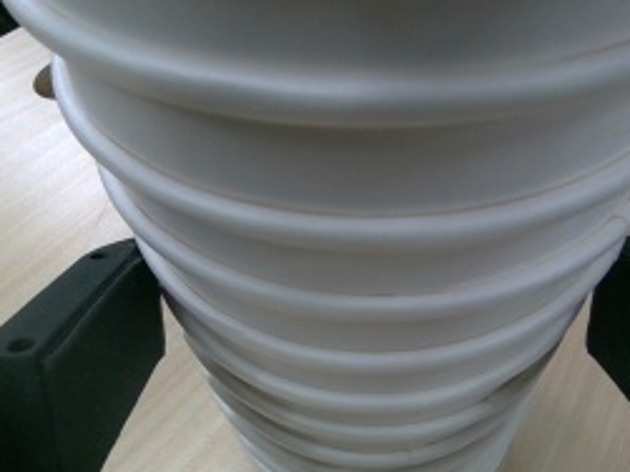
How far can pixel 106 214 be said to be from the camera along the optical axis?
0.253 m

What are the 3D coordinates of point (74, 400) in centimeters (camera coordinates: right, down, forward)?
(-3.1, 2.1, 7.1)

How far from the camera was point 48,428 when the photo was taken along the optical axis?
0.218 ft

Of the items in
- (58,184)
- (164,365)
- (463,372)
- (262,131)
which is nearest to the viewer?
(262,131)

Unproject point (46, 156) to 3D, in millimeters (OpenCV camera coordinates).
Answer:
(-139, -41, 284)

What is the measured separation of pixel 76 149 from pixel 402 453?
9.96 inches

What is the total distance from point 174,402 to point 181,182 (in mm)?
157

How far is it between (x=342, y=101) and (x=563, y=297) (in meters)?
0.044

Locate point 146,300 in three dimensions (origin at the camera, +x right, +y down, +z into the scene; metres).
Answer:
(-0.028, 0.010, 0.090)

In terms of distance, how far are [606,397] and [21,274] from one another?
23.2 cm

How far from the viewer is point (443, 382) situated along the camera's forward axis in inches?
2.90

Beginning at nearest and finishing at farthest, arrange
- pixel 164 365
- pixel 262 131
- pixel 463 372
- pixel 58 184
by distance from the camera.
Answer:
pixel 262 131 < pixel 463 372 < pixel 164 365 < pixel 58 184

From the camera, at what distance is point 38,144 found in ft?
0.956

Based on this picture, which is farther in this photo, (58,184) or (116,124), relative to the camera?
(58,184)

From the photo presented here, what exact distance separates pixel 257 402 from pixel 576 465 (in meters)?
0.126

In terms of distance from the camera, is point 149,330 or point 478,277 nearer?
point 478,277

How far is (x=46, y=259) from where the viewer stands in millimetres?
239

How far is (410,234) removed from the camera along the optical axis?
0.161ft

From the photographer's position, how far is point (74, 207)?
0.258 metres

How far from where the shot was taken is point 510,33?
0.124ft

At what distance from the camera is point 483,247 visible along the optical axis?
5.2 cm

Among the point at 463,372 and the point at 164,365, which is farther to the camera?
the point at 164,365

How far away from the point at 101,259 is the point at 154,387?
0.399 feet
